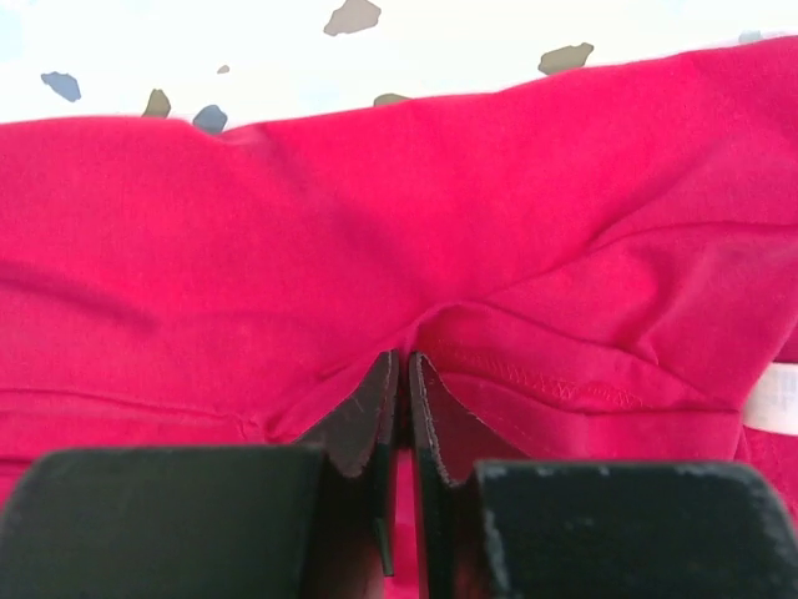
If someone looks at a mirrored copy of this photo, which side, left or right, should they search for the pink fabric at column 249, row 250?
right
Would pushing the white label at column 779, row 399 toward the gripper mean moving it rightward in the camera's view?
no
